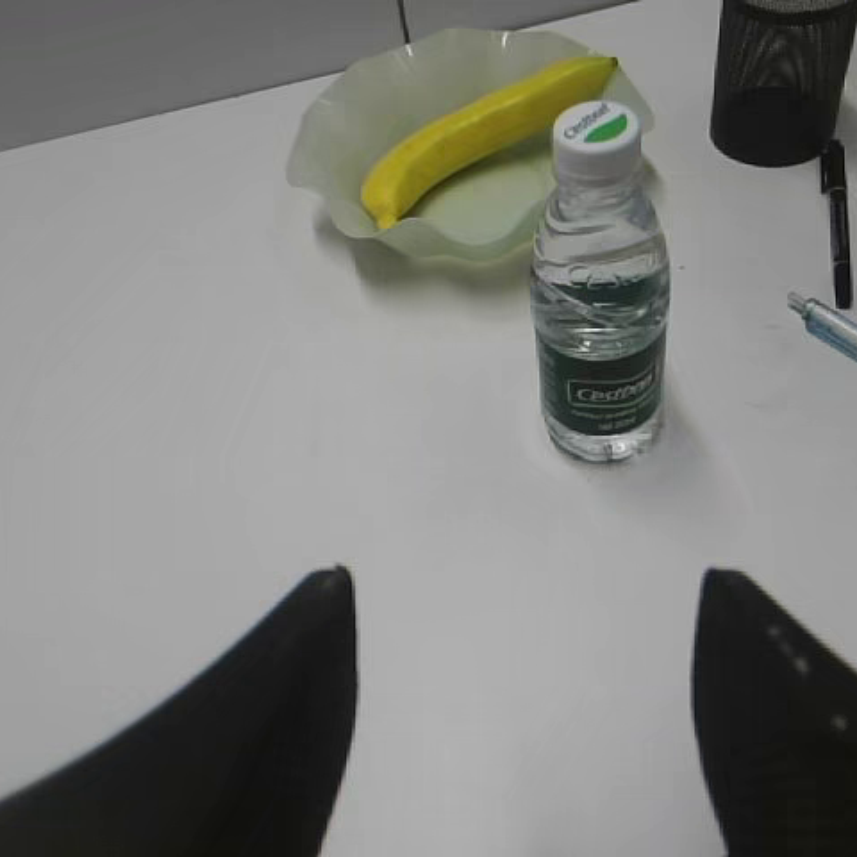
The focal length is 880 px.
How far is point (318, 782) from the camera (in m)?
0.102
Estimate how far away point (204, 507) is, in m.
0.427
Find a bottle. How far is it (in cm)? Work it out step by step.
Pixel: (599, 284)
Edges: (531, 281), (668, 281)
Apparent span = 668 - 531 = 137 px
Real span ~ 5.4 cm
Distance = focal length * real span / apparent span = 880 * 5.4 / 137 = 34.7 cm
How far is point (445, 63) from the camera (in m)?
0.586
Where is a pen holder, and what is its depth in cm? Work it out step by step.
Pixel: (784, 49)
Edges: (717, 74), (841, 86)
Apparent span = sqrt((841 - 717)**2 + (86 - 74)**2) = 125 px
Real span ~ 7.1 cm
Distance = focal length * real span / apparent span = 880 * 7.1 / 125 = 50.0 cm
